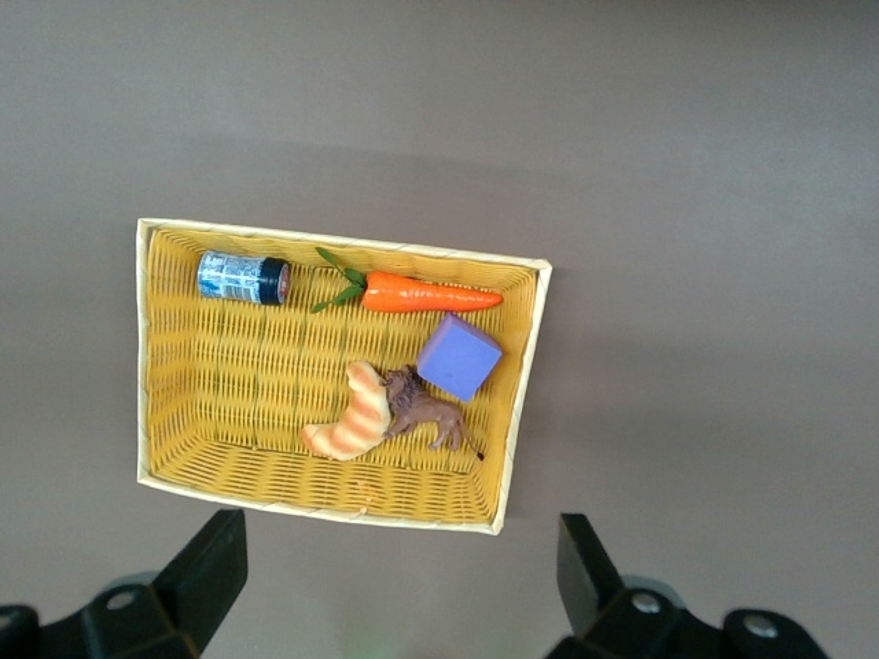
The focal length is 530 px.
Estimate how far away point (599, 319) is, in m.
0.577
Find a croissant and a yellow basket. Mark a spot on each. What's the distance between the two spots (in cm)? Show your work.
Croissant: at (344, 440), depth ≈ 57.4 cm
Yellow basket: at (236, 374), depth ≈ 59.0 cm
Offset across the image ≈ 14.1 cm
Depth offset = 59.0 − 57.4 = 1.6 cm
Total distance = √(offset across the image² + depth offset²) = √(14.1² + 1.6²) = 14.2 cm
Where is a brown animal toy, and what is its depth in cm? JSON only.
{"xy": [414, 405], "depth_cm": 57.2}
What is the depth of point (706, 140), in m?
0.539
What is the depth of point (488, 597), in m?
0.649
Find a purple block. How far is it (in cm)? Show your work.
Location: (459, 356)
Edge pixels: (439, 386), (477, 329)
Size in pixels = √((477 − 439)² + (386 − 329)²) = 69 px
Physical size ≈ 6.9 cm
Depth = focal length × physical size / size in pixels = 530 × 6.9 / 69 = 53.0 cm
